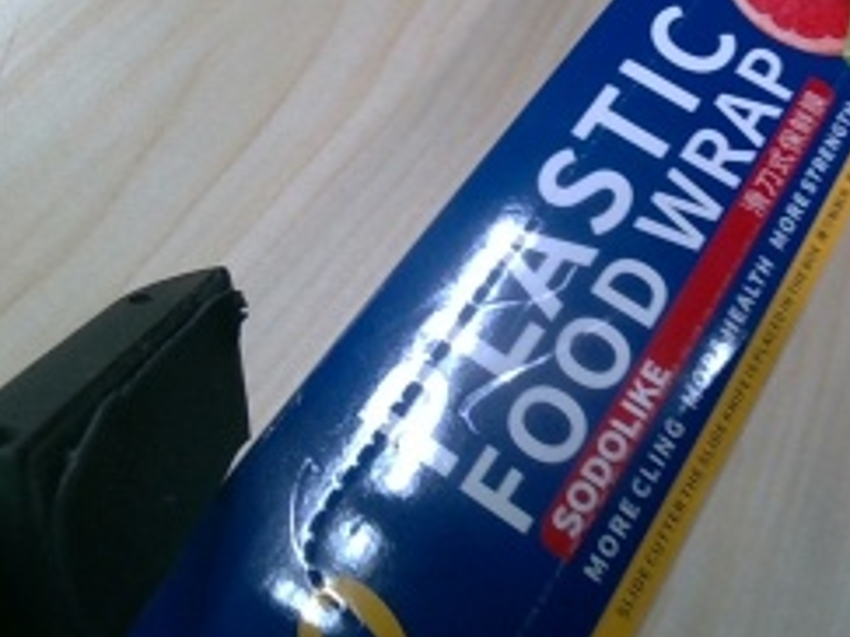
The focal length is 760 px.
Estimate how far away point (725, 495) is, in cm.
14.9
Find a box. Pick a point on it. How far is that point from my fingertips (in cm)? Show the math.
Where the fingertips would meet: at (579, 299), depth ≈ 11.4 cm
Box: at (445, 526), depth ≈ 9.5 cm
Forward = object depth - fingertip depth = 9.5 - 11.4 = -1.9 cm
Right of the fingertips ≈ -1.8 cm
Down from the fingertips ≈ 2.7 cm
Distance = √(forward² + right² + down²) = √((-1.9)² + (-1.8)² + 2.7²) = 3.8 cm
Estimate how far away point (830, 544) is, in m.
0.148
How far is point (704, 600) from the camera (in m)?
0.142
